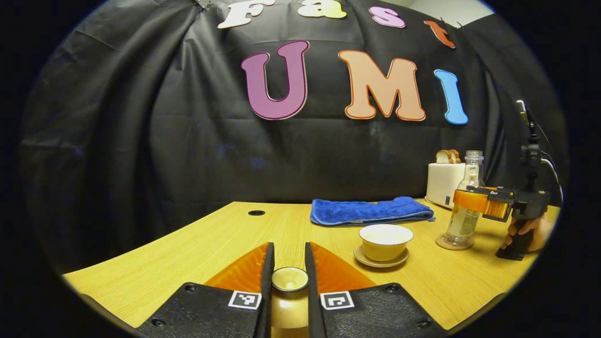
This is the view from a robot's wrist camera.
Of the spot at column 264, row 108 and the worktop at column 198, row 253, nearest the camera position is the worktop at column 198, row 253.
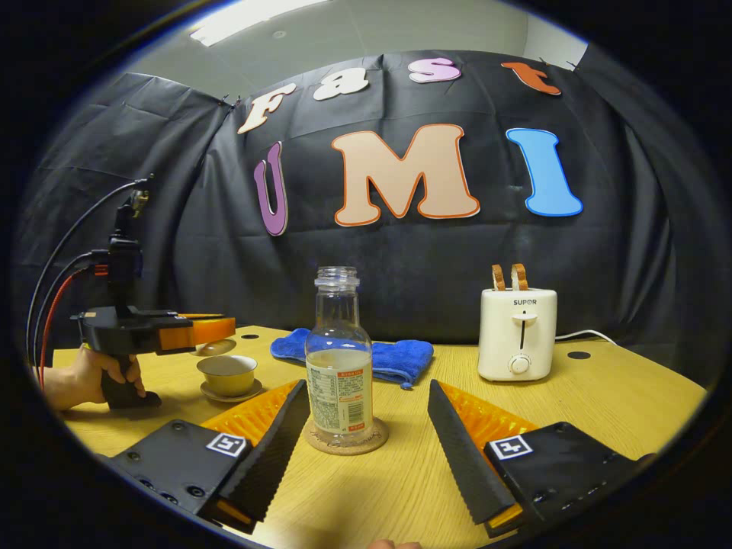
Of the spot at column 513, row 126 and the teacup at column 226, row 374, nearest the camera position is the teacup at column 226, row 374.
